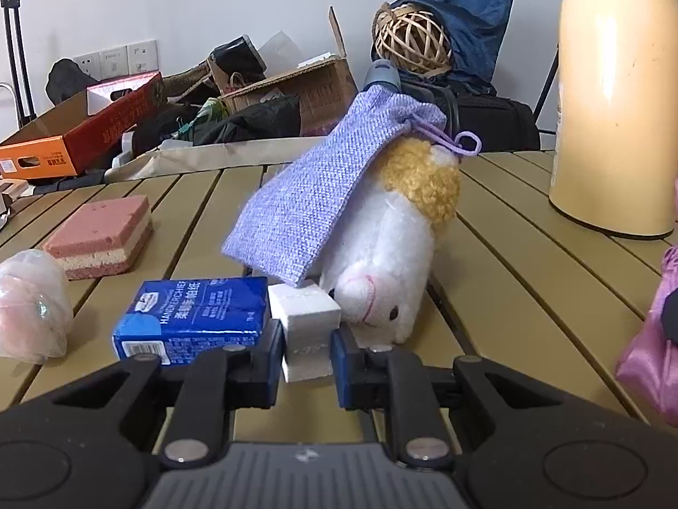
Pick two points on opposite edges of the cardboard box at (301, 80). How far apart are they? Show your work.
Real size ≈ 23.3 cm
Edges: (230, 111), (346, 62)
Size in the image = √((346 - 230)² + (111 - 62)²) = 126 px
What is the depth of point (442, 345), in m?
0.198
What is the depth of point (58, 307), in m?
0.198
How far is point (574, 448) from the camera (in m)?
0.051
